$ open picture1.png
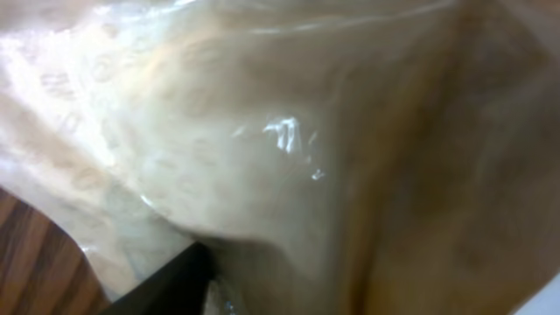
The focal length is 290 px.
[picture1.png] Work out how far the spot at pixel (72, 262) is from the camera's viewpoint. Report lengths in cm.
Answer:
9.0 centimeters.
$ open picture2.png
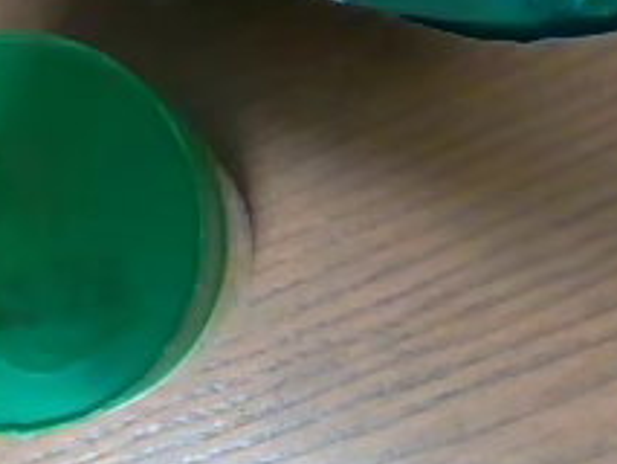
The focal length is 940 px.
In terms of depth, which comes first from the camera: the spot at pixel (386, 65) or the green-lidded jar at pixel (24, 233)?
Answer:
The green-lidded jar at pixel (24, 233).
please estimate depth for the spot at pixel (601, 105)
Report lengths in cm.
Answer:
22.7 centimeters.
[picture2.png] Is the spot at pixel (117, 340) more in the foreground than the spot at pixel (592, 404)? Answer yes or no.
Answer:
Yes.
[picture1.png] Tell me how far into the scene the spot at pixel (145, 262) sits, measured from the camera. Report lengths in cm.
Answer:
8.7 centimeters.
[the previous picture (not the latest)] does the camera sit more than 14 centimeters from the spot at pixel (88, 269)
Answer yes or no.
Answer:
No.
